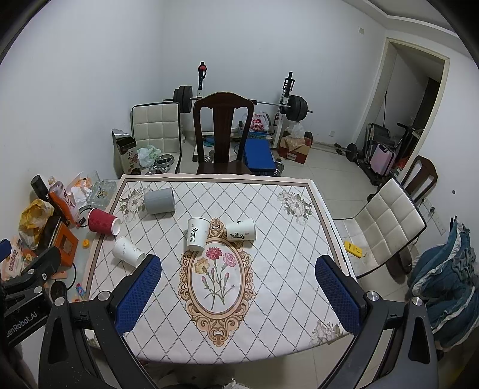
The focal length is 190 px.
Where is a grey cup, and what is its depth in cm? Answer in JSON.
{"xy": [159, 200], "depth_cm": 58.5}
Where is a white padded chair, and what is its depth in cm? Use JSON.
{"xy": [386, 227], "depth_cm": 86.4}
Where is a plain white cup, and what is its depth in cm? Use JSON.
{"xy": [128, 251], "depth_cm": 45.7}
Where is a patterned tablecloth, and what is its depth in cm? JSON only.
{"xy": [269, 269], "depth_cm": 54.0}
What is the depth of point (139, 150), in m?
1.198
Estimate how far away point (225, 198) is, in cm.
72.0
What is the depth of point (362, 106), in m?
2.159
